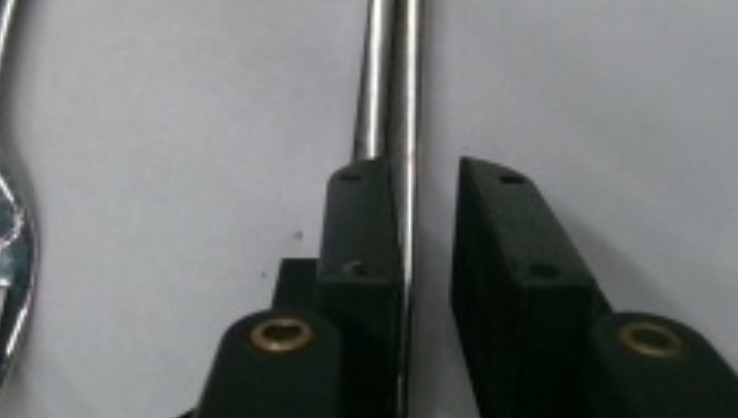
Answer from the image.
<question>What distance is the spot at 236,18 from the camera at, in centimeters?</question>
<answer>About 13.3 centimeters</answer>
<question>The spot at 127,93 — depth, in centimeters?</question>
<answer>About 12.9 centimeters</answer>
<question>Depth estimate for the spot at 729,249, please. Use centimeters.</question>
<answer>About 11.7 centimeters</answer>
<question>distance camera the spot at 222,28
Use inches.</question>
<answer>About 5.2 inches</answer>
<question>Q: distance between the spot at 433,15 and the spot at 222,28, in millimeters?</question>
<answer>About 38 millimeters</answer>
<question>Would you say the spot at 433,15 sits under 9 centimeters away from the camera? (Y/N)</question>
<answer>N</answer>
